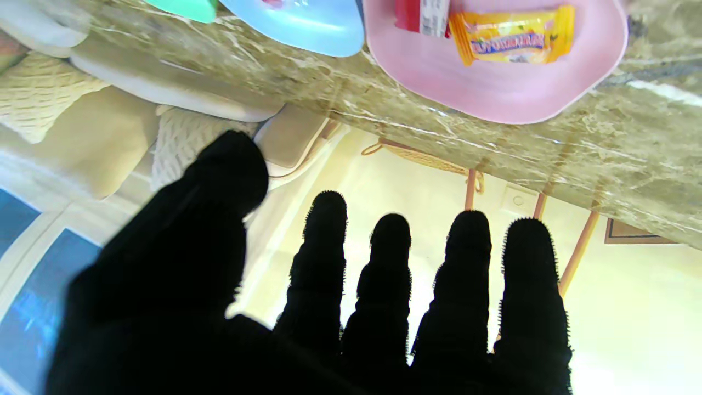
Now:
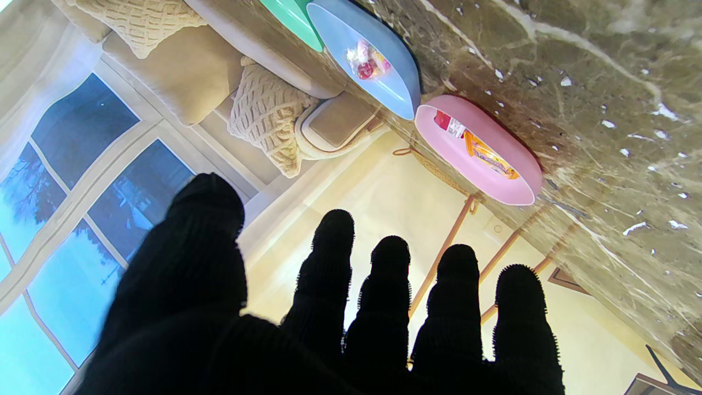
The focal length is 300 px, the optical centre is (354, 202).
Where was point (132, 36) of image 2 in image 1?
[22, 121]
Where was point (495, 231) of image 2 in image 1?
[515, 204]
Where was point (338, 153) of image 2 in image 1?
[295, 174]
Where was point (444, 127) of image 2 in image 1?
[414, 25]
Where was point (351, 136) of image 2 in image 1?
[305, 150]
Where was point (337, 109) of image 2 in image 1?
[281, 126]
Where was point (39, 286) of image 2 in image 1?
out of view
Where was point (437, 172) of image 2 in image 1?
[422, 158]
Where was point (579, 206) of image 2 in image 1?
[693, 44]
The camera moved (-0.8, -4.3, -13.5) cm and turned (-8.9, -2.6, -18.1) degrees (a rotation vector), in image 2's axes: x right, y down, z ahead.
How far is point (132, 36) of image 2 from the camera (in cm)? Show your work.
In image 1: (22, 121)
Lens distortion: too large to triangulate
Depth by eye ≈ 69.1 cm
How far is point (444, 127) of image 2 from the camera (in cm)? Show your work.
In image 1: (414, 25)
Lens distortion: small
Without the rotation = (414, 25) rotated by (8.9, 2.6, 18.1) degrees = (502, -13)
Shift in y = -13 − 127 = -140 px
Pixels from centre = -13 − 202 = -215 px
Depth = (focal length × move down − pixels from centre × move ahead) ÷ shift = (300 × (-4.3) − (-215) × (-13.5)) ÷ (-140) = (-1290 − 2902.5) ÷ (-140) = -4192.5 ÷ (-140) = 29.9 cm
